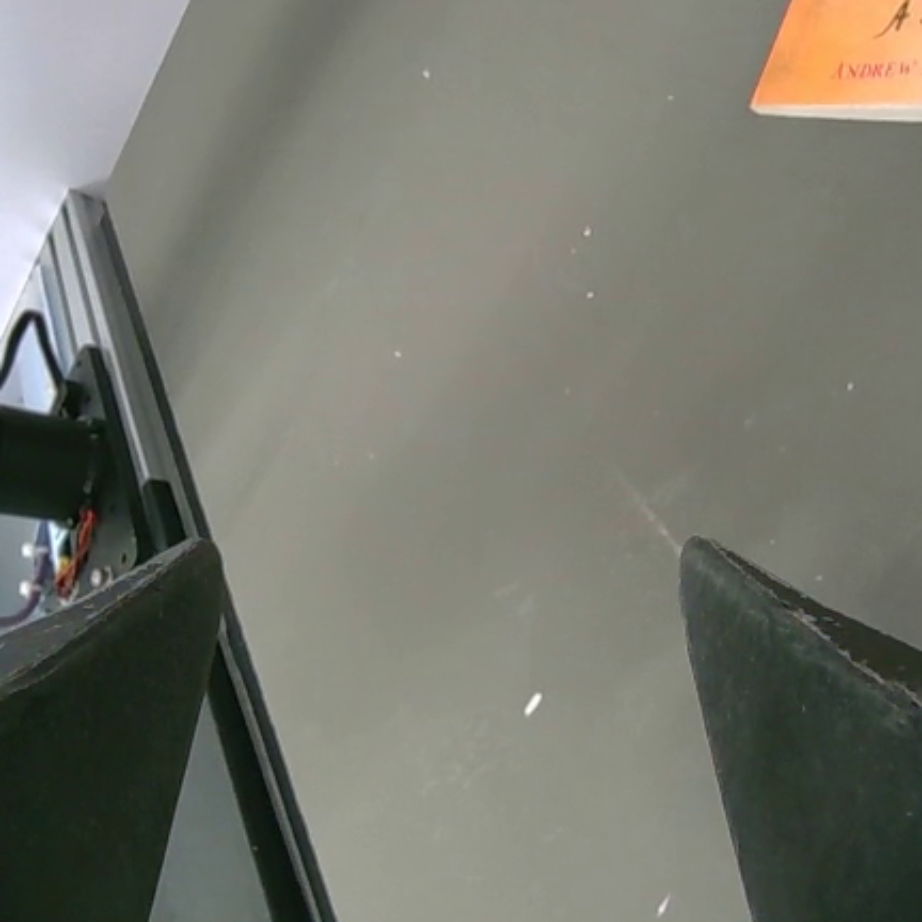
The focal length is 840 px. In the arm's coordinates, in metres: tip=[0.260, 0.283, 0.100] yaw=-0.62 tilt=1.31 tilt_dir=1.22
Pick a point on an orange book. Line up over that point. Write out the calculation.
Orange book: at (914, 22)
Going straight down, the gripper lands at: (703, 607)
Gap right in the image ≈ 0.075 m
Gap up in the image ≈ 0.124 m
Image right, in the arm's axes = (cos(yaw), sin(yaw)) = (cos(-0.62), sin(-0.62)) = (0.814, -0.581)
Image up, in the arm's axes = (-sin(yaw), cos(yaw)) = (0.581, 0.814)
Move = gap right × image right + gap up × image up = 0.075 × (0.814, -0.581) + 0.124 × (0.581, 0.814) = (0.133, 0.057) m
Goal = tip + move = (0.260, 0.283) + (0.133, 0.057) = (0.393, 0.340) m
Length of the move = √(0.133² + 0.057²) = 0.145 m
Already lined up (within 0.02 m)? 0.145 ≥ 0.02, so no
